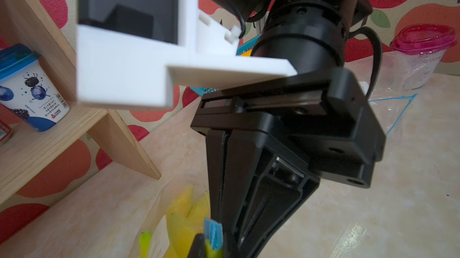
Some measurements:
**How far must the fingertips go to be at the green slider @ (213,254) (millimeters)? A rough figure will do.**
18

